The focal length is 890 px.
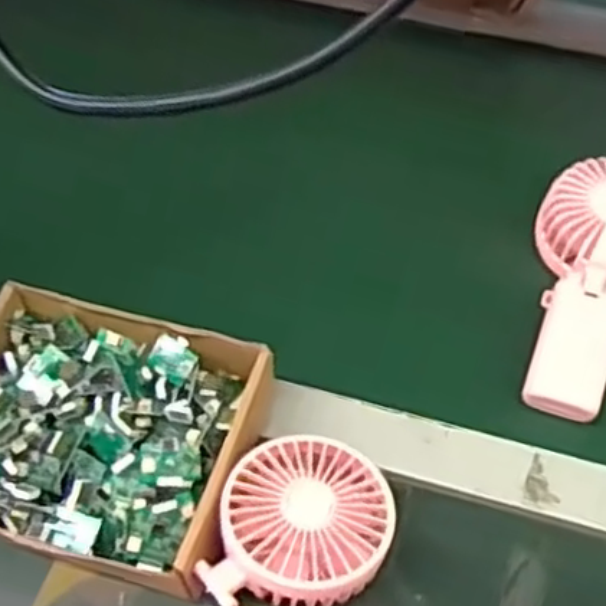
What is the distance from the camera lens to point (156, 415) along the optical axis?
0.492 meters

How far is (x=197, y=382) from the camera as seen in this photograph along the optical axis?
496mm

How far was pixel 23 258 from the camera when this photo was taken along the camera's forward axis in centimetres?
87.5

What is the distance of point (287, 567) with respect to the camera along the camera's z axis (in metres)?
0.431

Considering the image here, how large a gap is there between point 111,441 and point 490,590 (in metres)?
0.219

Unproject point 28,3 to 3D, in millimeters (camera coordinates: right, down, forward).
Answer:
(-238, -258, 801)

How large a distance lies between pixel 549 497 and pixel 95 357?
0.267 m

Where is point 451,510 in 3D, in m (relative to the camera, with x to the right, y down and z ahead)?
(0.084, 0.117, 0.495)

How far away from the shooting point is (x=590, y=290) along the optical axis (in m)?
0.551

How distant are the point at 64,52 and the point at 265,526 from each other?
1.852 ft

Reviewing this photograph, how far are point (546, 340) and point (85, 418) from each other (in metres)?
0.277

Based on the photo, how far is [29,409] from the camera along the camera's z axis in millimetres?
492

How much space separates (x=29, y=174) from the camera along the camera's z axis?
85.2 centimetres

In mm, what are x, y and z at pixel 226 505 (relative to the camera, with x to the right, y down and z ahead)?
(-39, 104, 450)

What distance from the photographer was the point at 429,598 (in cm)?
47.0

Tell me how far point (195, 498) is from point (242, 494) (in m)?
0.024

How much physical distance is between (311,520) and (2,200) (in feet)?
1.731

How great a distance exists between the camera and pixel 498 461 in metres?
0.507
